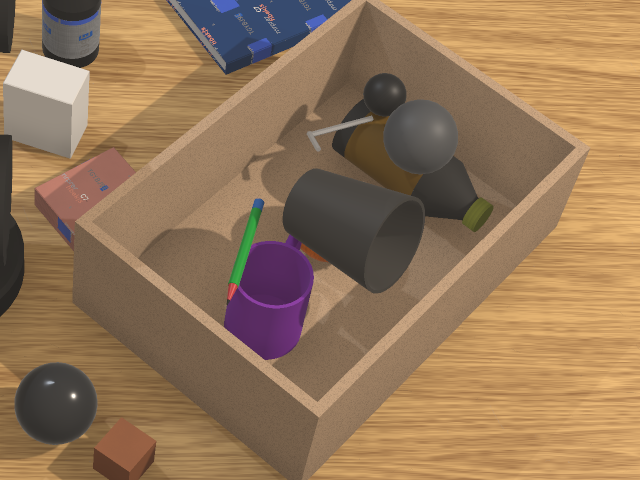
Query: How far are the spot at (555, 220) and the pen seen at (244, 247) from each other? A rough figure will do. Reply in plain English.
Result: Straight-line distance, the spot at (555, 220) to the pen seen at (244, 247): 0.3 meters.
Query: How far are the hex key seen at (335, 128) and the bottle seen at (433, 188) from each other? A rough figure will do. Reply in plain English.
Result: Straight-line distance, the hex key seen at (335, 128) to the bottle seen at (433, 188): 0.1 meters.
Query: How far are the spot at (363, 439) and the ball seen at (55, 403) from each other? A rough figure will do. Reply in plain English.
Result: Straight-line distance, the spot at (363, 439) to the ball seen at (55, 403): 0.3 meters.
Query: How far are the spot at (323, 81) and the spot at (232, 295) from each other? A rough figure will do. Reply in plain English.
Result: Straight-line distance, the spot at (323, 81) to the spot at (232, 295): 0.3 meters.
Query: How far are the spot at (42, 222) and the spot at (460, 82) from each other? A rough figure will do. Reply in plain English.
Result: Straight-line distance, the spot at (42, 222) to the spot at (460, 82): 0.4 meters.
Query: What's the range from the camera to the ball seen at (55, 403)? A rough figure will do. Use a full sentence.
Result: By my estimate, the ball seen at (55, 403) is 1.3 meters from the camera.
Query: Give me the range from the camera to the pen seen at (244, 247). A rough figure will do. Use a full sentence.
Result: In this image, the depth of the pen seen at (244, 247) is roughly 1.4 meters.
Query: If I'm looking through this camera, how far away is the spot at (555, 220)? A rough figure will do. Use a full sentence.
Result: The camera sees the spot at (555, 220) at a depth of 1.5 meters.
